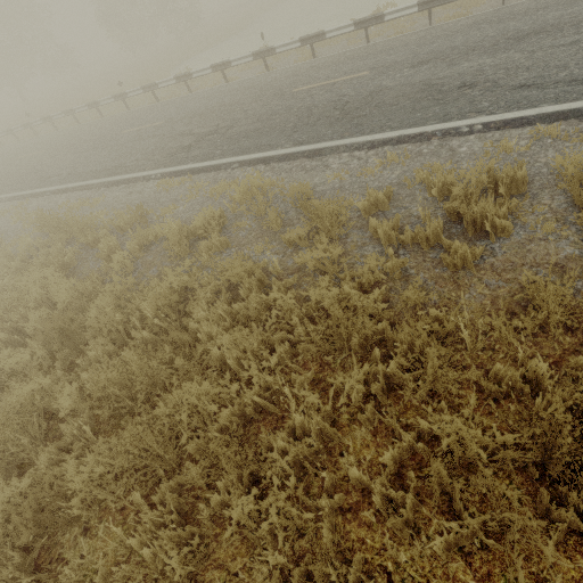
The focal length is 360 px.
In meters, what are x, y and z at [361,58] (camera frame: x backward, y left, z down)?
(-10.36, -2.09, -6.97)

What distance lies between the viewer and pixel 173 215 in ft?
24.7

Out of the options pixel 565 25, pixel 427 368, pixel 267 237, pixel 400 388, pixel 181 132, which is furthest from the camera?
pixel 181 132

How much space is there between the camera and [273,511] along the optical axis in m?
2.86

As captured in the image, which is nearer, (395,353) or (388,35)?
(395,353)

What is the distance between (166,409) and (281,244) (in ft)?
9.50

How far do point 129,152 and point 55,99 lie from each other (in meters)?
28.4

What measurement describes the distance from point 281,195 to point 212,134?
457 cm

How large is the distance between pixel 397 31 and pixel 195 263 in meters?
11.2

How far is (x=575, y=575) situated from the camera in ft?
8.04

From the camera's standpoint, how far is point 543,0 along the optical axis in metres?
8.99

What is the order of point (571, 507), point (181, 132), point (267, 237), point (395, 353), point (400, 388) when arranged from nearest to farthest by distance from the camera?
point (571, 507), point (400, 388), point (395, 353), point (267, 237), point (181, 132)

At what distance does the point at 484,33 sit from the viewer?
8.46 m

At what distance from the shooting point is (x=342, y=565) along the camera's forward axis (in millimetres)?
2874

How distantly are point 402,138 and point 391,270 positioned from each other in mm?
3358

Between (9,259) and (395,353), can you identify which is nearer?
(395,353)

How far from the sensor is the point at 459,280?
4106mm

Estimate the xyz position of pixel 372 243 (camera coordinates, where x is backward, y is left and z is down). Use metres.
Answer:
(-4.93, -1.11, -0.68)

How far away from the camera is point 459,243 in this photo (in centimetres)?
404

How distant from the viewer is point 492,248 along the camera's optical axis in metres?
4.20

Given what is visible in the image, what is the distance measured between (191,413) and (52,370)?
2579mm

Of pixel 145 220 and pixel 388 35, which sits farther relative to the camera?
pixel 388 35

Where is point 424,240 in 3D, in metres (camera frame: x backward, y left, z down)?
(-4.44, -1.63, -0.64)
